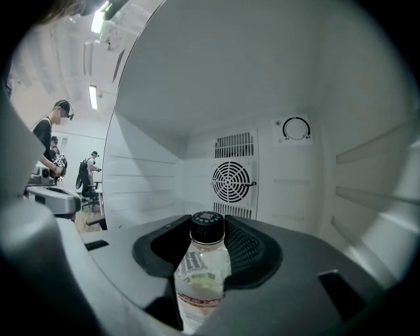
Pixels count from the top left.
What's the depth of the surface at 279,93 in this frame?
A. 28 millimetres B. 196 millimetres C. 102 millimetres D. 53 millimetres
C
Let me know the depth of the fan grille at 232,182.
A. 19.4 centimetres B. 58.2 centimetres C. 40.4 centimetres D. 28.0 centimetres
A
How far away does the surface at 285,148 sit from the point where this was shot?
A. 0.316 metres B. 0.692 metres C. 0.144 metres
C
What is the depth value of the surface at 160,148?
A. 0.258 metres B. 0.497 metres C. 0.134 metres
A
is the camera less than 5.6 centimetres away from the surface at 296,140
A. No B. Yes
A
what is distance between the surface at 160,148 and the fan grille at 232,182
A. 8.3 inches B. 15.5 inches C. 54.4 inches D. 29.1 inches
A
